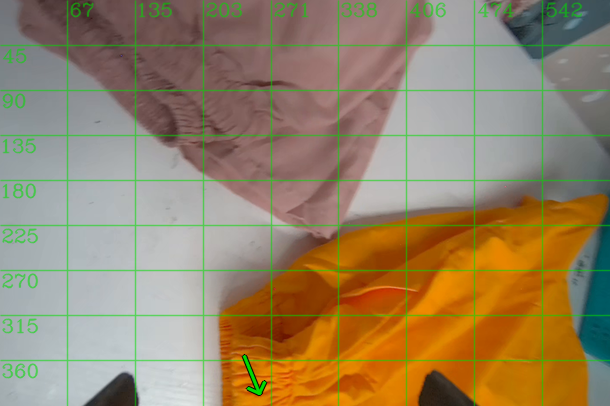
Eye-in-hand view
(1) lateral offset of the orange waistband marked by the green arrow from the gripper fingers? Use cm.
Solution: Left by 1.1 cm.
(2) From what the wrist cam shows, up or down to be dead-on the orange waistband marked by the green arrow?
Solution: Down.
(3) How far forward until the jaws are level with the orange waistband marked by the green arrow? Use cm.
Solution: 6.5 cm.
